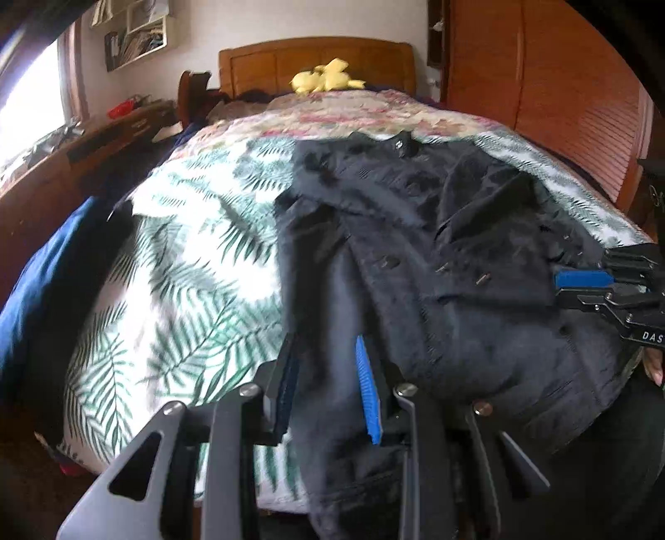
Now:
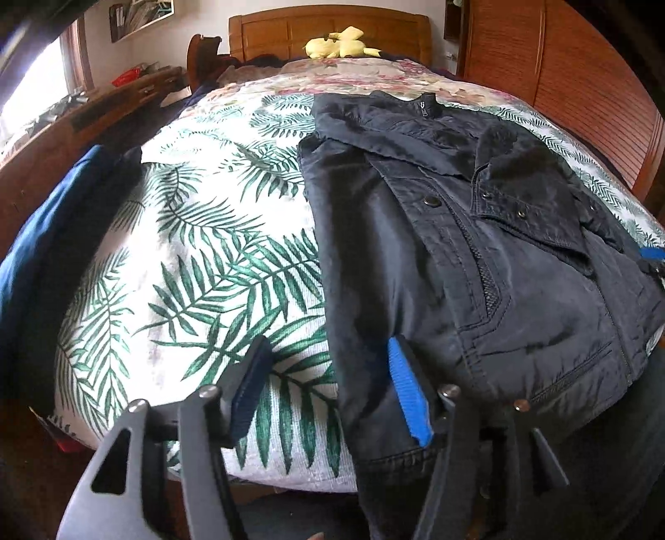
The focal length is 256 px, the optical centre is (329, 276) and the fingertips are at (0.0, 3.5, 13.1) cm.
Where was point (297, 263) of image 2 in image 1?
[265, 327]
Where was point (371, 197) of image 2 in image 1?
[336, 259]
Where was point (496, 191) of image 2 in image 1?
[456, 257]
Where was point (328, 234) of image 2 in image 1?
[290, 303]
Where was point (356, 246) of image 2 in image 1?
[314, 313]
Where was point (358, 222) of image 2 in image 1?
[319, 289]
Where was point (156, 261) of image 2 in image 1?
[151, 322]
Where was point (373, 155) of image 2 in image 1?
[343, 211]
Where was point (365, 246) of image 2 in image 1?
[322, 314]
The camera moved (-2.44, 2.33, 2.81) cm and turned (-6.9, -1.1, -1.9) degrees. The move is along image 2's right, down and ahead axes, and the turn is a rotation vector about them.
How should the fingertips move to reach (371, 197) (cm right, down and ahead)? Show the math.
Same point in image 1: (336, 259)
Lens distortion: too large to triangulate
Estimated depth ≈ 20.4 cm
Right of the camera ≈ 3.5 cm
Down from the camera ≈ -6.6 cm
Offset = (right, down, depth) - fingertips = (3.5, -6.6, 20.4) - (0.0, 3.5, 13.1) = (3.5, -10.1, 7.3) cm
Would the fingertips close on that exact spot? no
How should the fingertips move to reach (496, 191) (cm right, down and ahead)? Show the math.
Same point in image 1: (456, 257)
Lens distortion: too large to triangulate
Estimated depth ≈ 18.7 cm
Right of the camera ≈ 15.2 cm
Down from the camera ≈ -7.7 cm
Offset = (right, down, depth) - fingertips = (15.2, -7.7, 18.7) - (0.0, 3.5, 13.1) = (15.2, -11.2, 5.6) cm
Would the fingertips close on that exact spot? no
